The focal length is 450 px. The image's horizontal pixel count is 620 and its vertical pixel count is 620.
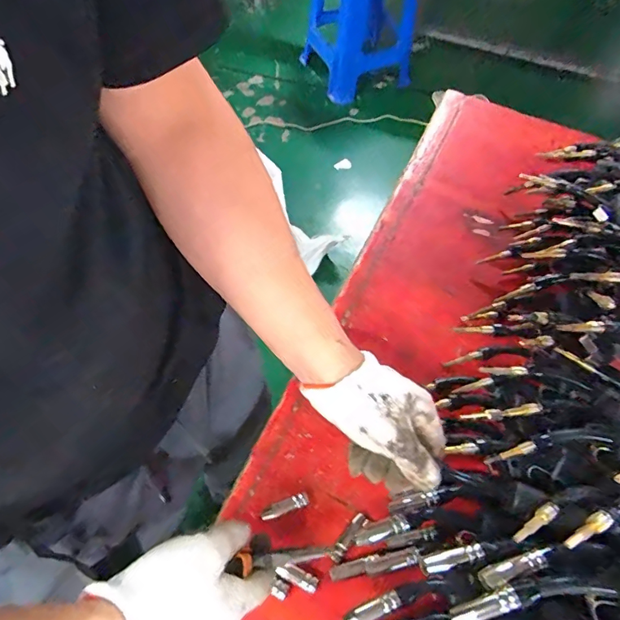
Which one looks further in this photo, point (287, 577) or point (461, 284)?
point (461, 284)

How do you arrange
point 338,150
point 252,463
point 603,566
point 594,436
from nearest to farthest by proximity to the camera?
point 603,566 → point 594,436 → point 252,463 → point 338,150

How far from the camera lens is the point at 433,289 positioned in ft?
2.165

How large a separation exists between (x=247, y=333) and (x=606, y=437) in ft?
1.258

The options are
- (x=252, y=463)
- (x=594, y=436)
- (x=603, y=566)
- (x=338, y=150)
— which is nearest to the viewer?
(x=603, y=566)

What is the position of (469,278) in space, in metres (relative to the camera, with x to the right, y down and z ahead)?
(0.232, -0.046, 0.653)

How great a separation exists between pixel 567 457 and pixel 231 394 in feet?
1.163

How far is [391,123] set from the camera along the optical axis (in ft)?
5.863

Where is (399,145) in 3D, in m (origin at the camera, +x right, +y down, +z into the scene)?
(0.348, -0.640, 1.746)

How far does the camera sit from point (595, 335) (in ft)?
1.489

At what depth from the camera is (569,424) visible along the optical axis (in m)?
0.450

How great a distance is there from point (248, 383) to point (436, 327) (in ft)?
0.888

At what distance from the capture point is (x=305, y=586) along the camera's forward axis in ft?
1.488

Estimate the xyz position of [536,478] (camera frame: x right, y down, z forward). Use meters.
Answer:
(0.222, 0.165, 0.441)

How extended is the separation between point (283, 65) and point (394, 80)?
0.553 m

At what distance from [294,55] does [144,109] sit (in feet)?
6.773

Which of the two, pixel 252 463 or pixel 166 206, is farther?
pixel 252 463

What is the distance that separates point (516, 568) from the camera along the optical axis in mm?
359

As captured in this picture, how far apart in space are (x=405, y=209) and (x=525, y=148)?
259mm

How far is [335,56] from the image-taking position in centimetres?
196.4

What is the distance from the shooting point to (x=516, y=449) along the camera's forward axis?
435 mm

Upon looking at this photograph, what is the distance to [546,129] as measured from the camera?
2.653 ft

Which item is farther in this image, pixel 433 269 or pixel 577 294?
pixel 433 269
